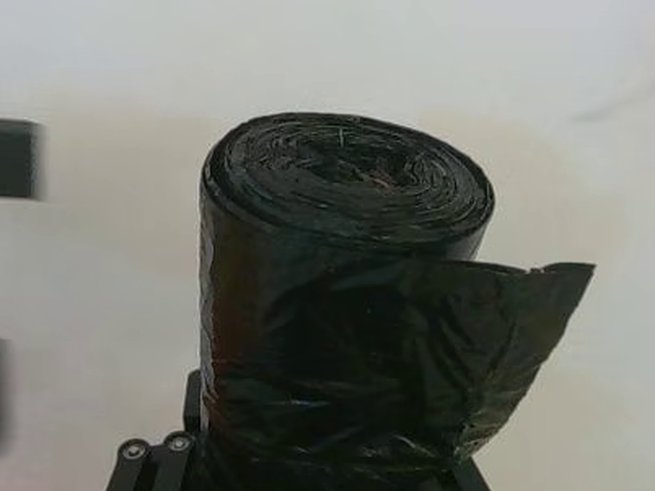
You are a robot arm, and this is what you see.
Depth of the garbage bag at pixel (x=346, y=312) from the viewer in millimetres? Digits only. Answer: 84
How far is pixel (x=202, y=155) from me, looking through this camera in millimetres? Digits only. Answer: 245
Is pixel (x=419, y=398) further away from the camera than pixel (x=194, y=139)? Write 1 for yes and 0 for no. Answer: 0
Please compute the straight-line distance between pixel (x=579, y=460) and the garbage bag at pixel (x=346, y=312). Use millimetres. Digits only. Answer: 201
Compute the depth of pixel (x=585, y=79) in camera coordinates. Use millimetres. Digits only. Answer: 206
